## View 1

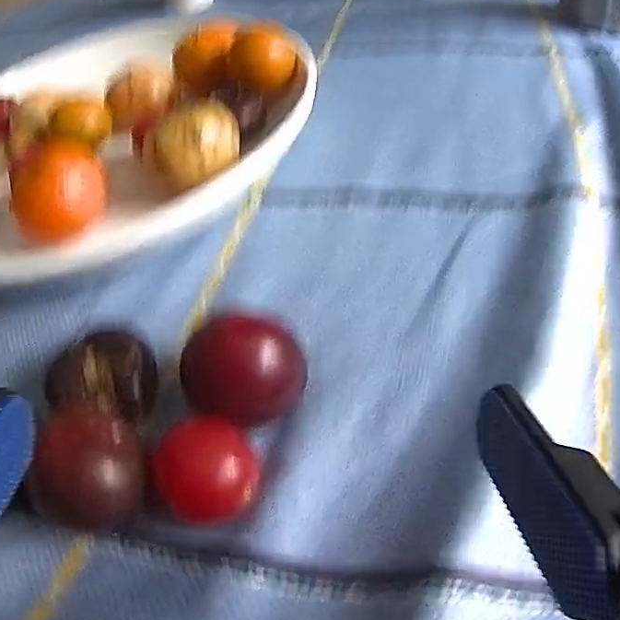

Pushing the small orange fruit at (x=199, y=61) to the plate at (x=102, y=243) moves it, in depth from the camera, closer
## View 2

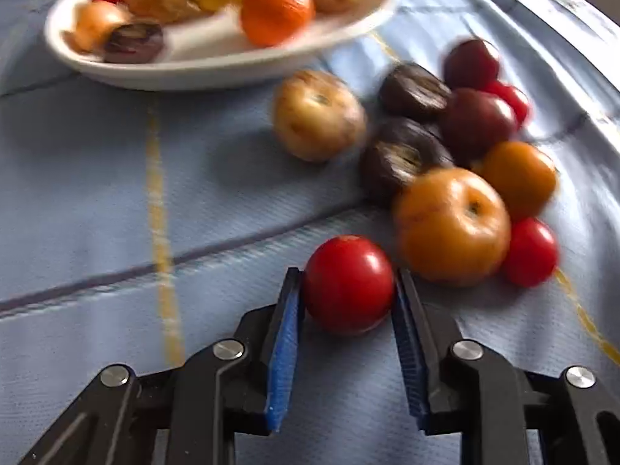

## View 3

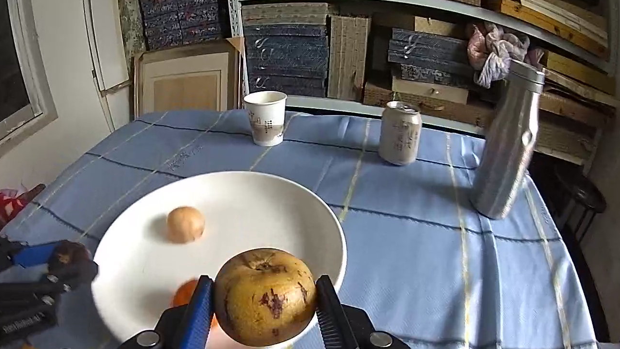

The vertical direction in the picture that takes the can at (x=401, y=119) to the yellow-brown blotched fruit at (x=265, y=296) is down.
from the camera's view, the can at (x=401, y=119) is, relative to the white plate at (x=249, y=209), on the right.
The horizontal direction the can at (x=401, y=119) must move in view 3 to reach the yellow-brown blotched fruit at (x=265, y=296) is left.
